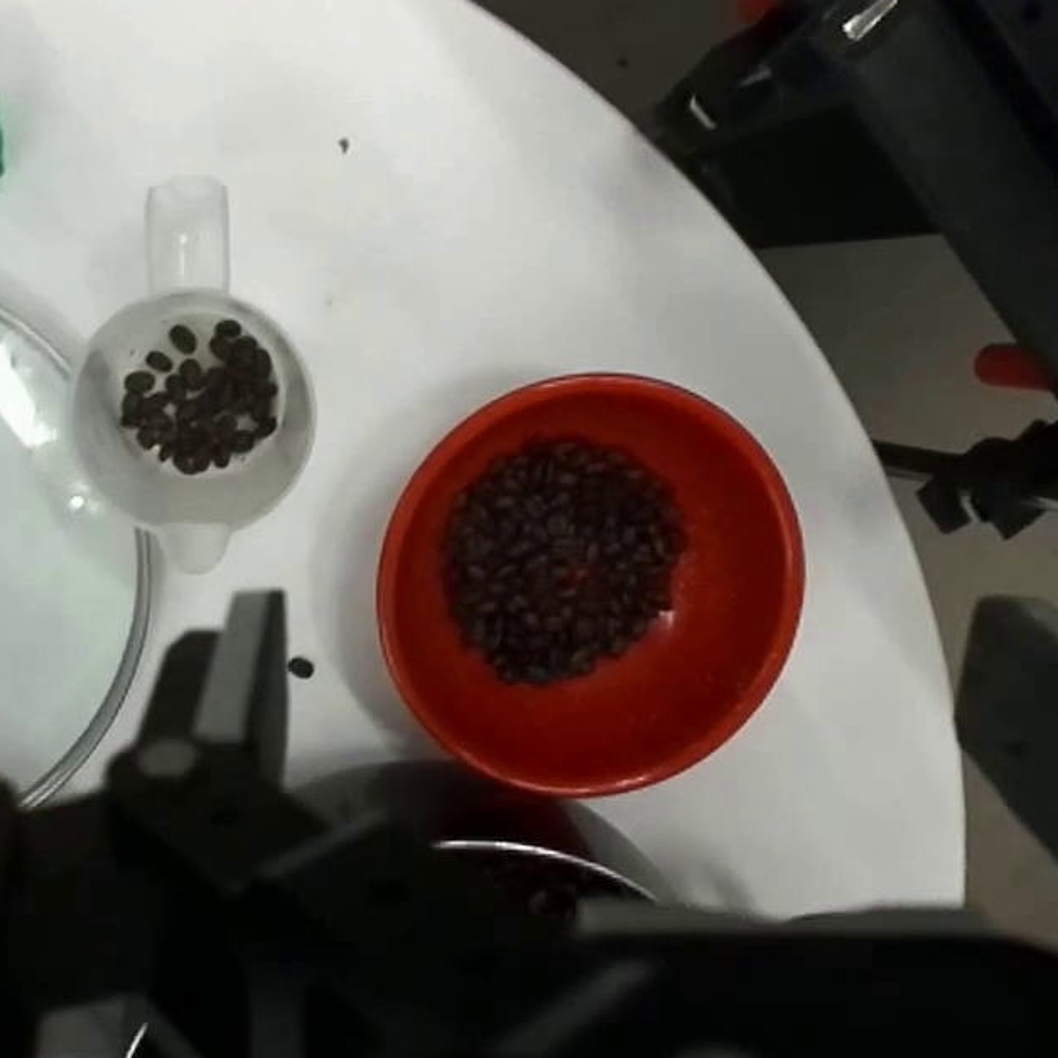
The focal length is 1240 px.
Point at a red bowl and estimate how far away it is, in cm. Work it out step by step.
Pixel: (731, 599)
Edge pixels: (378, 586), (804, 586)
Apparent size = 804 - 378 = 426 px
True size ≈ 17.0 cm
Distance from the camera = focal length · true size / apparent size = 1240 · 17.0 / 426 = 49.5 cm
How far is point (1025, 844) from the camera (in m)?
1.469
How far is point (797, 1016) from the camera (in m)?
0.088
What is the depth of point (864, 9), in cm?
39.0
